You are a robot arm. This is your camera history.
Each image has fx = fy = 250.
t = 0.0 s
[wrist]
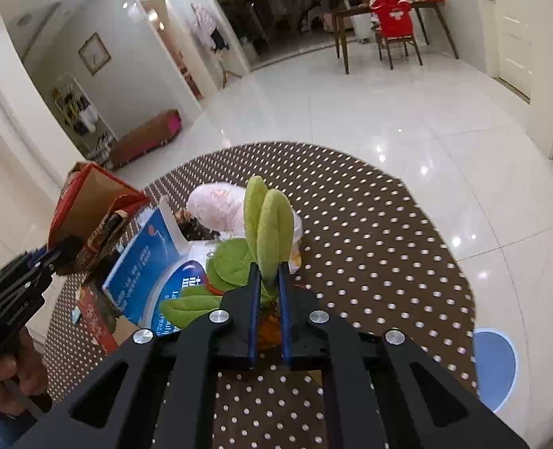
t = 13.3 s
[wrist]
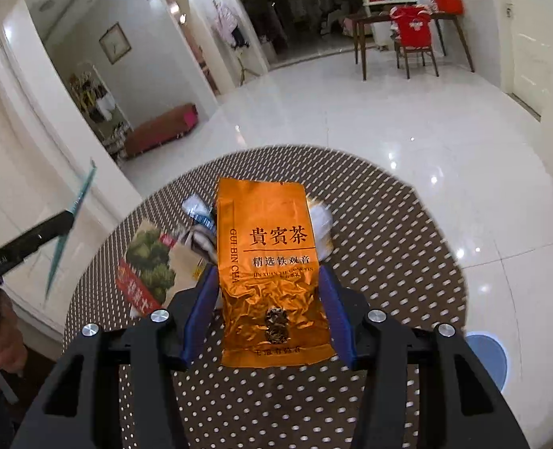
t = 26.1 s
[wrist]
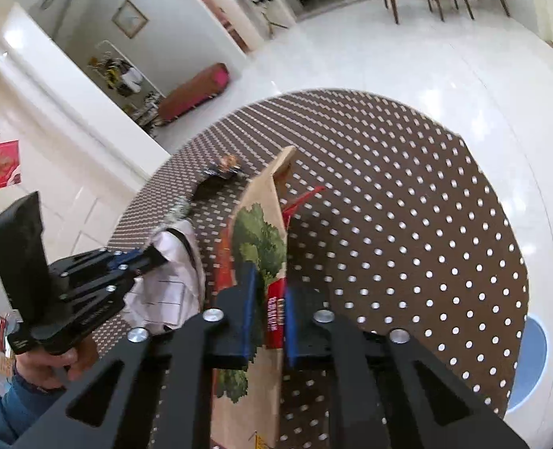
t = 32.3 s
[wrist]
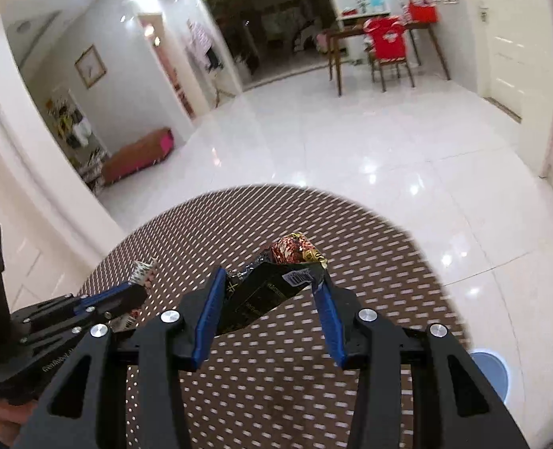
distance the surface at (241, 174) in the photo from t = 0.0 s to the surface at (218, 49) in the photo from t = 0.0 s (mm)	4264
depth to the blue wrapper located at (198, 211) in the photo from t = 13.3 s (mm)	299
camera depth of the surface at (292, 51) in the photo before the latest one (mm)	2407
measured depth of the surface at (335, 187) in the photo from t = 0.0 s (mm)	231
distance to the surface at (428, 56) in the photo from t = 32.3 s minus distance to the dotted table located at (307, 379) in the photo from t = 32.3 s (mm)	2074
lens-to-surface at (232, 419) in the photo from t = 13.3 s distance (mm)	148
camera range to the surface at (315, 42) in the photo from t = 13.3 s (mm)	4150
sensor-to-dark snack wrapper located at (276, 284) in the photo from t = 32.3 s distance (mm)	118
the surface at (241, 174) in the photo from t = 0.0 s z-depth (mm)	306
